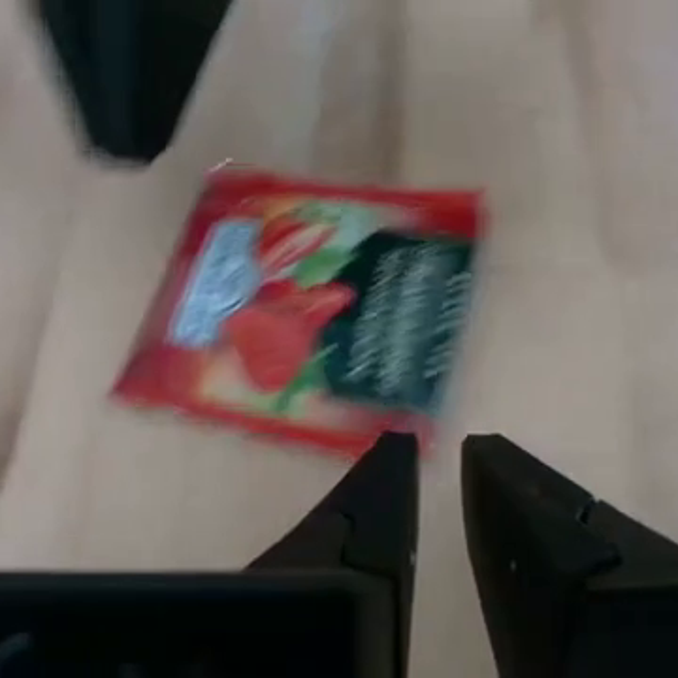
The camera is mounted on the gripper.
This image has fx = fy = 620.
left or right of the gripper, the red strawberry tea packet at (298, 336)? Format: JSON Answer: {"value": "left"}
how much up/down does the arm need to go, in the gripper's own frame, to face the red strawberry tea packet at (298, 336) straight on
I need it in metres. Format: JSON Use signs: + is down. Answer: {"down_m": -0.006}
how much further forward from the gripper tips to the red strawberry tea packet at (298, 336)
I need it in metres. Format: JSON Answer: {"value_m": 0.039}
